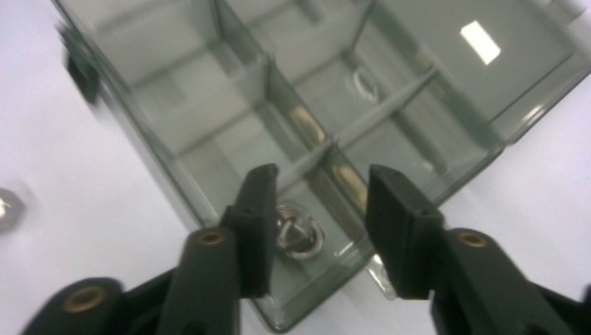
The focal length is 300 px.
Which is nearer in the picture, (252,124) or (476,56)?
(252,124)

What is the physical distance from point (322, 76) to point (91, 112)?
0.13 metres

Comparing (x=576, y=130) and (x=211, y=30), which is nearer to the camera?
(x=211, y=30)

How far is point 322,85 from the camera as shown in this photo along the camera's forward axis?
181 mm

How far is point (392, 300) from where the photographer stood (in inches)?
6.11

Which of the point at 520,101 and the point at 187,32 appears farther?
the point at 520,101

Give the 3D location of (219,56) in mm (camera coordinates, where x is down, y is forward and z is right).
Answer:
(-66, 179, -44)

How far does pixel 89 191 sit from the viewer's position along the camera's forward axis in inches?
6.17

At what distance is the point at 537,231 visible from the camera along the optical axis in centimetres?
17.2

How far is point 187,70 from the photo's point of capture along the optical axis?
0.577ft

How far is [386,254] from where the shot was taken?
0.278 feet

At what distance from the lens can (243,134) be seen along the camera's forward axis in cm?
16.9

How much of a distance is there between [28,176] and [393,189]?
18.1 centimetres

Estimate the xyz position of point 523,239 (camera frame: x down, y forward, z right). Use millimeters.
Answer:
(40, 171, 130)

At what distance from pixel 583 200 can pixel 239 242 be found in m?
0.21

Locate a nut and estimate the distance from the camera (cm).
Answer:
(300, 232), 13.3 cm

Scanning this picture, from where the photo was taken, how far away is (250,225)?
0.07 meters

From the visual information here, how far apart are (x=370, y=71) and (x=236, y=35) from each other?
0.08 meters
